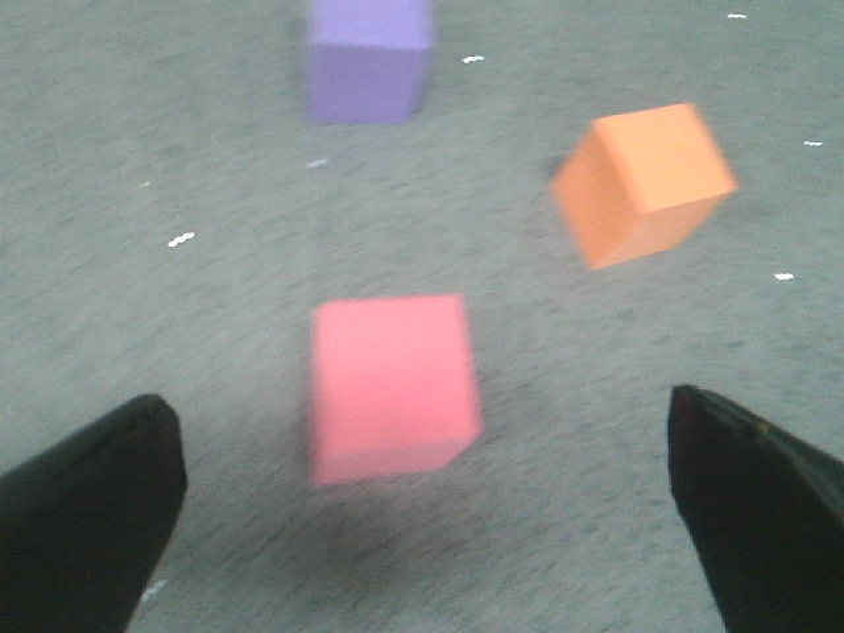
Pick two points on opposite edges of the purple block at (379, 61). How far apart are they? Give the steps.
Actual span ≈ 6.5 cm
Edge pixels: (306, 61), (429, 61)
Span in pixels = 429 - 306 = 123 px
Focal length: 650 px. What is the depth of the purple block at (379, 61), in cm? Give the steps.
Distance = focal length · actual span / span in pixels = 650 · 6.5 / 123 = 34.3 cm
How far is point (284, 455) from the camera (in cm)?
29.1
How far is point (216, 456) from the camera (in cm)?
28.5
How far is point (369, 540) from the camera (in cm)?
28.2
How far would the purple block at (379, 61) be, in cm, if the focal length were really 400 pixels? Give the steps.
Distance = focal length · actual span / span in pixels = 400 · 6.5 / 123 = 21.1 cm
